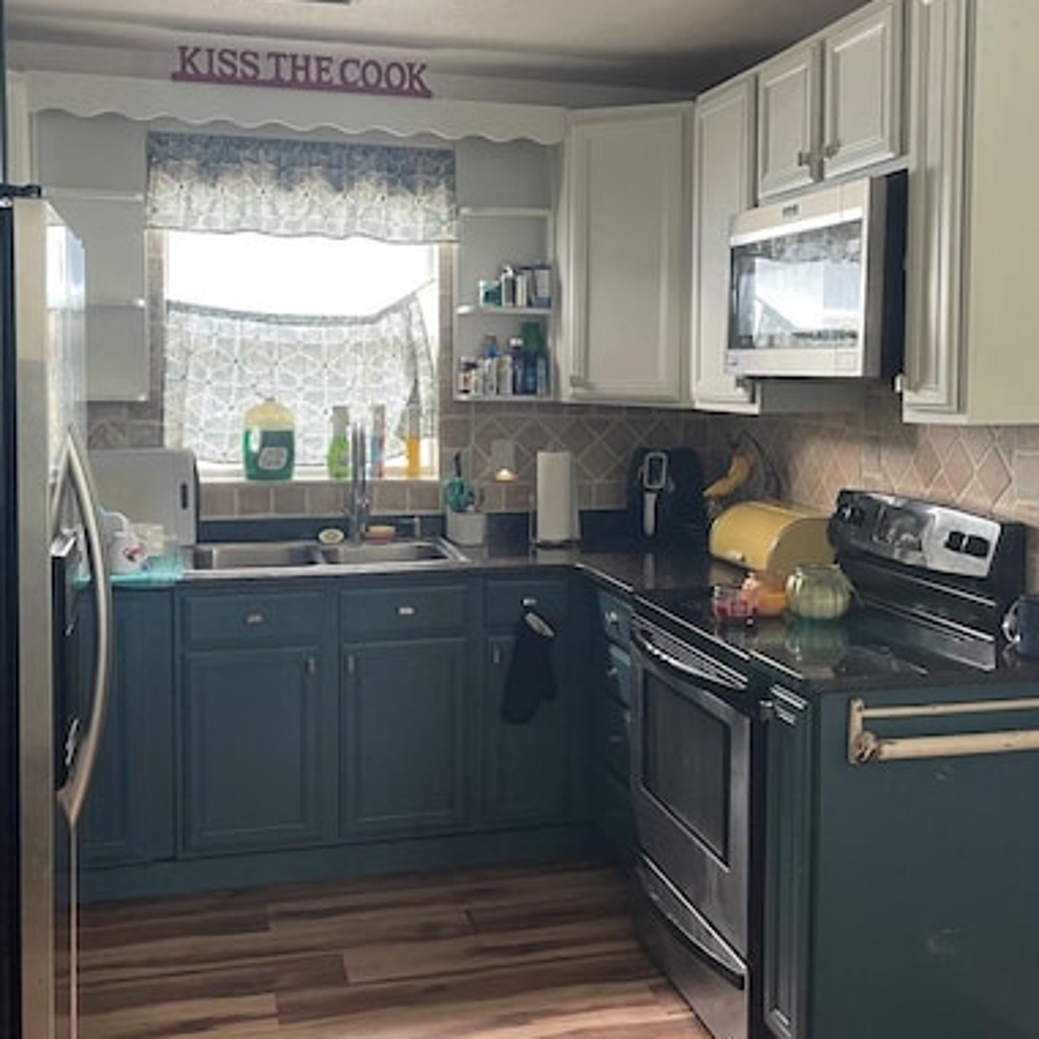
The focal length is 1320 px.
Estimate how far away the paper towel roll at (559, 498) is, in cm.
416.0
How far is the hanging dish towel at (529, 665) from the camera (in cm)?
376.8
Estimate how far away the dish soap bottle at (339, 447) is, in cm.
425.4
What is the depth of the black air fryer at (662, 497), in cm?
433.2
